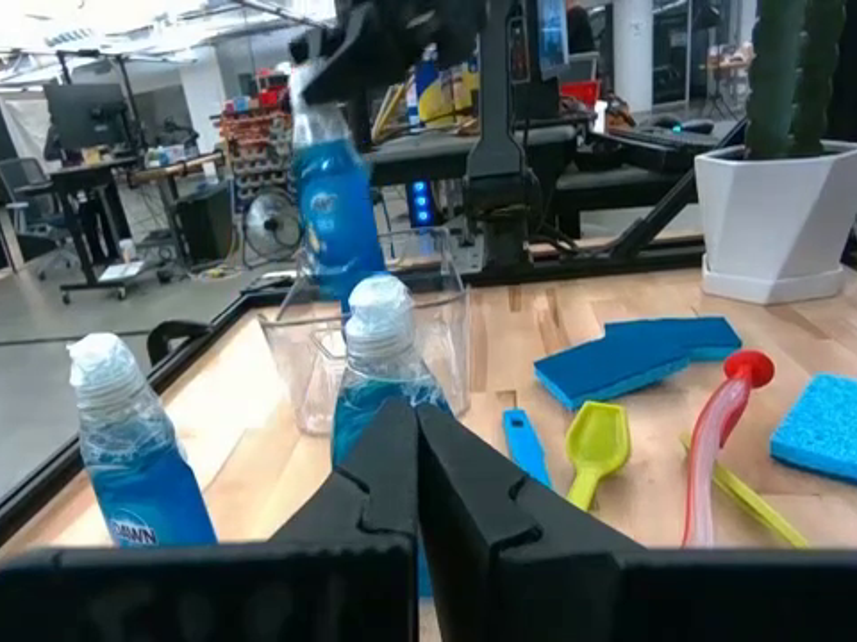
My fingers reach the blue sponge at (x=852, y=428) once I move 27.6 centimeters right, 11.7 centimeters down and 20.2 centimeters forward.
